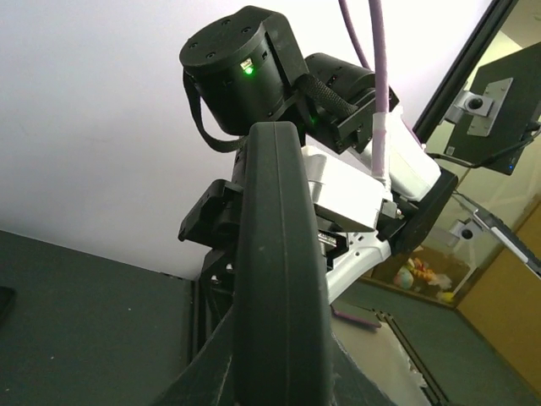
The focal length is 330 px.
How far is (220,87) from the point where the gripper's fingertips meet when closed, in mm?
158

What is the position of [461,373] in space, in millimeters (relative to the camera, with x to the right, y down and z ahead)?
(1409, 1248, 2440)

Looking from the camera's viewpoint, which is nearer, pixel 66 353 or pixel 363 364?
pixel 66 353

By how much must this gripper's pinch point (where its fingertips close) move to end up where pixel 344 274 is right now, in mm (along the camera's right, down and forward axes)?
(96, 58, 345)

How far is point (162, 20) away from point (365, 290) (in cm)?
289.1

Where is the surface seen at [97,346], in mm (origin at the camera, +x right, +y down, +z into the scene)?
(-251, 203, 474)

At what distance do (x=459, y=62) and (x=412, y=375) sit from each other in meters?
0.69

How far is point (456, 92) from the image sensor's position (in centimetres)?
67.3

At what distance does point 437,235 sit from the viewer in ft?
2.64

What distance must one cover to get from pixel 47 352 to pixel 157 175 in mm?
338

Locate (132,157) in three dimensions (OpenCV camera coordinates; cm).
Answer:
(-26.3, -9.0, 62.5)

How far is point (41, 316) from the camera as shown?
475 millimetres

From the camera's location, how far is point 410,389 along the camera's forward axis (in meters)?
0.72

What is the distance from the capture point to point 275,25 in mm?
209

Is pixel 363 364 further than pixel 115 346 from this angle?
Yes

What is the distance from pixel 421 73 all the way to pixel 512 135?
204 millimetres

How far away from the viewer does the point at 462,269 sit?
11.390 ft

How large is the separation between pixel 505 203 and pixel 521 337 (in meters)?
1.20

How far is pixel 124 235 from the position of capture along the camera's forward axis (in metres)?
0.68

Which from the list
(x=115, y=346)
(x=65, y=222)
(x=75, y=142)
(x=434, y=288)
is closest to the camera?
(x=115, y=346)

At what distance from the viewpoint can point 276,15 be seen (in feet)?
0.68

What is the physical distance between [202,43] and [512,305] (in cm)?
373.6

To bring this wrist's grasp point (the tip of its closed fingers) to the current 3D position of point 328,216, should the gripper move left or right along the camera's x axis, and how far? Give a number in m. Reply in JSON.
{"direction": "right", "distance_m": 0.027}

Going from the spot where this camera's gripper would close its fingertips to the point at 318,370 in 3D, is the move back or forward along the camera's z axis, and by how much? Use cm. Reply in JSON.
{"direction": "back", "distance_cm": 4.3}

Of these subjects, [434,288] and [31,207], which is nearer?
[31,207]

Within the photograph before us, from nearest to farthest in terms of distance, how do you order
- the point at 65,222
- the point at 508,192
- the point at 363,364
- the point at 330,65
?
the point at 330,65 → the point at 65,222 → the point at 363,364 → the point at 508,192

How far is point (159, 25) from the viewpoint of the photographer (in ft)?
1.77
